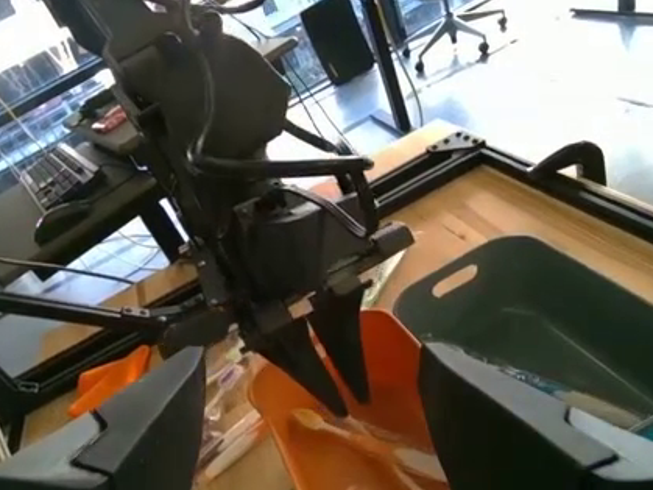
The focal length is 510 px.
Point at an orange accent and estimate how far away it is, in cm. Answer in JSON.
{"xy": [109, 378], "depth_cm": 64.5}
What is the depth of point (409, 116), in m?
2.736
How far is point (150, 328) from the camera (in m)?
0.680
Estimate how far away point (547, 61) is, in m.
2.687
